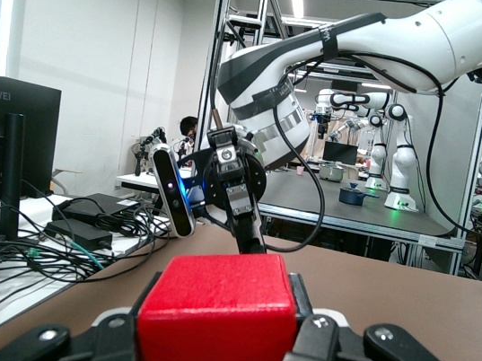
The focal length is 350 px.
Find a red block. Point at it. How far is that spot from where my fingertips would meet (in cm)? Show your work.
Where the fingertips would meet: pixel (227, 291), depth: about 16.4 cm
Red block: pixel (216, 312), depth: about 10.8 cm
Forward = object depth - fingertip depth = 10.8 - 16.4 = -5.6 cm
Right of the fingertips: about 0.0 cm
Down from the fingertips: about -1.5 cm
Distance = sqrt(forward^2 + right^2 + down^2) = sqrt((-5.6)^2 + 0.0^2 + (-1.5)^2) = 5.8 cm
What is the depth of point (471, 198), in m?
1.780
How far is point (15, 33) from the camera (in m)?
2.557
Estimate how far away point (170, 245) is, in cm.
106.0
